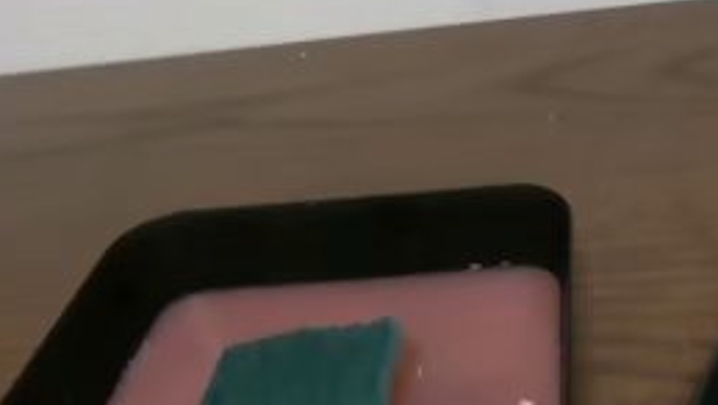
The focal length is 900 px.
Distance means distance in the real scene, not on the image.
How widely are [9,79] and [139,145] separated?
0.589 feet

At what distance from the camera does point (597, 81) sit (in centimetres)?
50.2

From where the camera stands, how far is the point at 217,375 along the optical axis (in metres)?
0.33

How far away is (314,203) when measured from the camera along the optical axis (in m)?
0.39

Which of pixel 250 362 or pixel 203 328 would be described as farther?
pixel 203 328

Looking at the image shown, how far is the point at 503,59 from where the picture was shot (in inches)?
21.69

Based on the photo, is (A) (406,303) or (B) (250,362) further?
(A) (406,303)

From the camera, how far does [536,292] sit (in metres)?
0.36

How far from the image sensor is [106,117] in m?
0.60

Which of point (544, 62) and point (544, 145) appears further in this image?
point (544, 62)

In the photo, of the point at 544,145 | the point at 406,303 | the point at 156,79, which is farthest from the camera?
the point at 156,79

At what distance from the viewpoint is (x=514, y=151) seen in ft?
1.52

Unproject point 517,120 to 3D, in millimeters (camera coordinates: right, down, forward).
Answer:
(87, -45, 486)

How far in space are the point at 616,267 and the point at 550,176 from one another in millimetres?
80

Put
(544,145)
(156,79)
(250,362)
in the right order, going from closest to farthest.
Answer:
(250,362) → (544,145) → (156,79)

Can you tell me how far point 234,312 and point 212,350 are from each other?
22mm

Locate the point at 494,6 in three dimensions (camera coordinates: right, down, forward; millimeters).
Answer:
(91, -130, 590)

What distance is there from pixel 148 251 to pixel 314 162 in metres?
0.12

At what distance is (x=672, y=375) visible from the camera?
31.3cm

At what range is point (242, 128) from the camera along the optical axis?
1.804ft

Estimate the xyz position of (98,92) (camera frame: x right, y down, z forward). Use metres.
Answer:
(-0.165, -0.073, 0.636)

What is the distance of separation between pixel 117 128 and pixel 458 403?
13.21 inches

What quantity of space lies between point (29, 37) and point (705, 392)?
53.1cm
